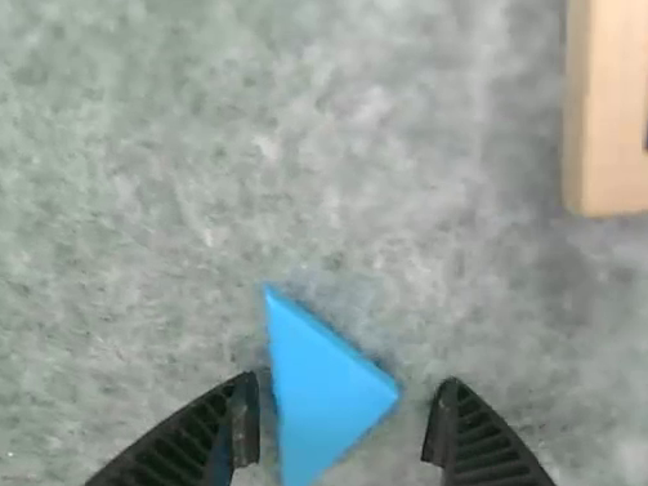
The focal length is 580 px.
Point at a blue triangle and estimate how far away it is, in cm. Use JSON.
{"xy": [322, 386], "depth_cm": 11.5}
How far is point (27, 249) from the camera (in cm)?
10.9
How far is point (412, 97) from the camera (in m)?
0.100
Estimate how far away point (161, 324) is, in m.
0.118
